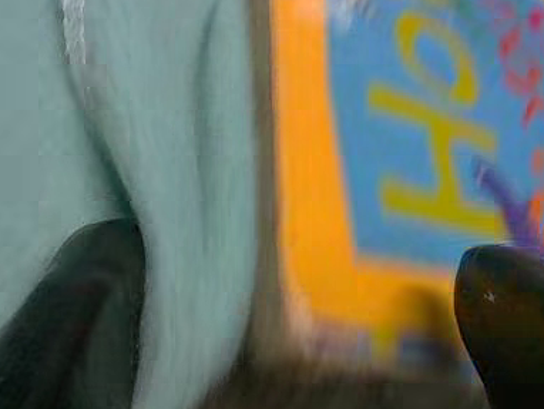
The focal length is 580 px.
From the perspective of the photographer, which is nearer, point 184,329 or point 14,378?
point 14,378

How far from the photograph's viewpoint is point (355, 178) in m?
0.12

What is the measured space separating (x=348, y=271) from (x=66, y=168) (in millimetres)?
52

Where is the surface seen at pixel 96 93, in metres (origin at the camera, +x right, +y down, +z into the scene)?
(-0.029, -0.018, 0.097)

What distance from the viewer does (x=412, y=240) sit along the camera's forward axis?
11.9cm

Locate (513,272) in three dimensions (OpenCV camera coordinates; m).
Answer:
(0.036, 0.010, 0.087)

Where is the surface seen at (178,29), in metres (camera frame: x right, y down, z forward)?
(-0.018, -0.035, 0.116)

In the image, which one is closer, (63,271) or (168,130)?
(63,271)

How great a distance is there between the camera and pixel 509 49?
178 millimetres

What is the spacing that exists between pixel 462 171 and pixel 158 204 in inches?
3.03

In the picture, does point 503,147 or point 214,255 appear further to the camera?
point 503,147

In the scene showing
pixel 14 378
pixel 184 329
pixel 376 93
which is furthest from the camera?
pixel 376 93

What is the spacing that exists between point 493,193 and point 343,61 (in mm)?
49

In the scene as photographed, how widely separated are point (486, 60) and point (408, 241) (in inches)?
3.05

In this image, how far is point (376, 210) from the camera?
0.384 feet

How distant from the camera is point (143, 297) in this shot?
0.09m

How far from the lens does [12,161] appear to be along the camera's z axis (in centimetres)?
9.0

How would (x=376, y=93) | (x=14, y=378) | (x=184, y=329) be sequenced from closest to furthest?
(x=14, y=378), (x=184, y=329), (x=376, y=93)

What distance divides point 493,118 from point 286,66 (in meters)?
0.07

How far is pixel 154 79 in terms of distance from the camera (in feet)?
0.35

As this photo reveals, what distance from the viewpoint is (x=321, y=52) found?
0.424ft

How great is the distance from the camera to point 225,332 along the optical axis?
0.312ft

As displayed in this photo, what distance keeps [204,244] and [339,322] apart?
0.03 m
